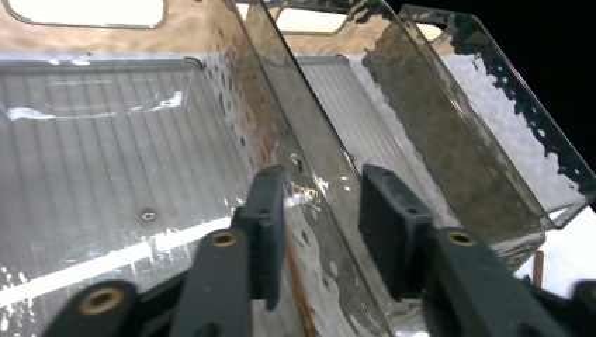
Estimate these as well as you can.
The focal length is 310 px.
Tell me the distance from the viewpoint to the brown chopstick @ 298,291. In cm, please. 20.3 cm
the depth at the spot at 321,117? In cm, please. 19.2 cm
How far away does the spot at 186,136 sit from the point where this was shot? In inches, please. 8.9 in
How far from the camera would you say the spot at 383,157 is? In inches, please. 12.3 in
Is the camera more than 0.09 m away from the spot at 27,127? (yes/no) yes
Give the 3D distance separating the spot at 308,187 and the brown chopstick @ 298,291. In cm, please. 7.8 cm
